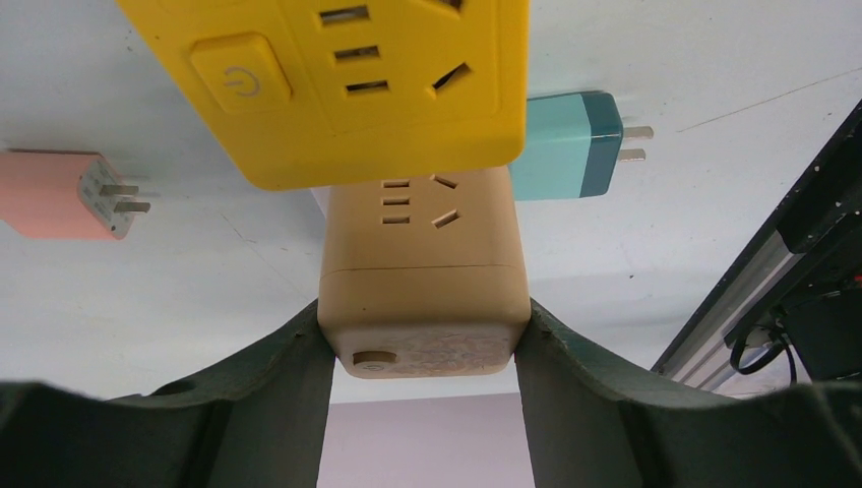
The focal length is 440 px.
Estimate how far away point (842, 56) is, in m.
0.170
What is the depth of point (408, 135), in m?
0.080
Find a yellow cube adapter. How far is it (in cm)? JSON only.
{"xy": [346, 81], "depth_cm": 7.1}
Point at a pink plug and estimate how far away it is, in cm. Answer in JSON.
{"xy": [56, 193], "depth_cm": 18.8}
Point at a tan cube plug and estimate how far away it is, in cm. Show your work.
Position in the image: (422, 275)
Opposite edges: (319, 290), (524, 267)
Span in pixels = √((524 - 319)² + (290 - 267)²) = 206 px
Physical span ≈ 5.4 cm
Depth = focal length × physical span / span in pixels = 440 × 5.4 / 206 = 11.5 cm
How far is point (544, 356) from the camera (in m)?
0.101
